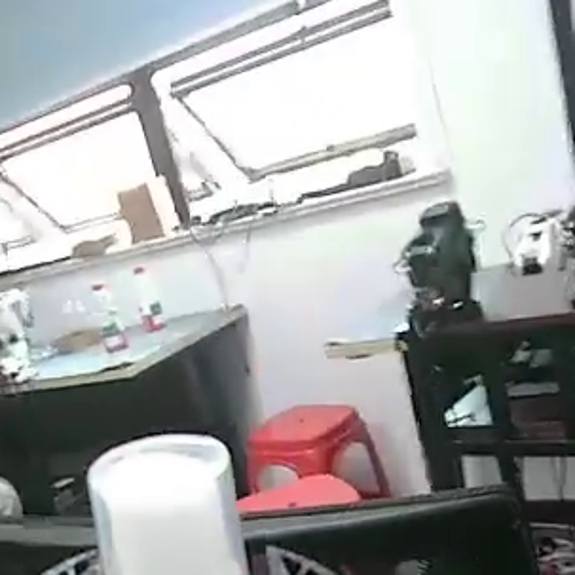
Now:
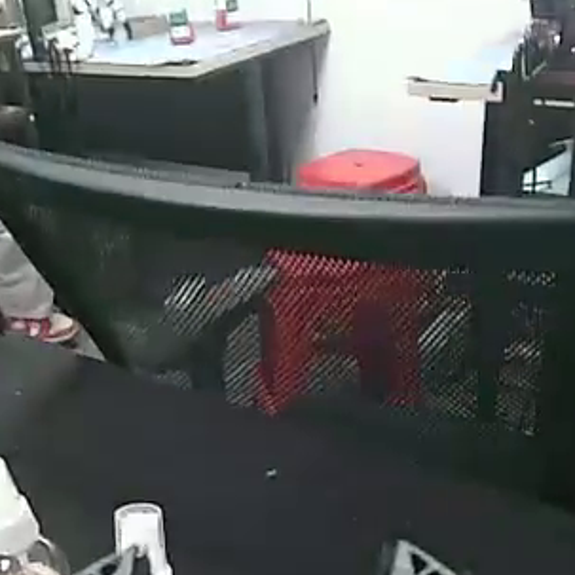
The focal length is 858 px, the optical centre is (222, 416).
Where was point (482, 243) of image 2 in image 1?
[400, 535]
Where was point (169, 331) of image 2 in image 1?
out of view
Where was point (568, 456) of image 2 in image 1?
out of view
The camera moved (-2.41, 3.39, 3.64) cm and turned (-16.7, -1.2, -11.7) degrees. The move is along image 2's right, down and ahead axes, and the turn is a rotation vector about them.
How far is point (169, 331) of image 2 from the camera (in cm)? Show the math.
Match in image 1: out of view, so can't triangulate
Estimated depth ≈ 63.8 cm
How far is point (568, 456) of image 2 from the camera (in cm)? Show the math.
Match in image 1: out of view, so can't triangulate
Estimated depth ≈ 51.8 cm
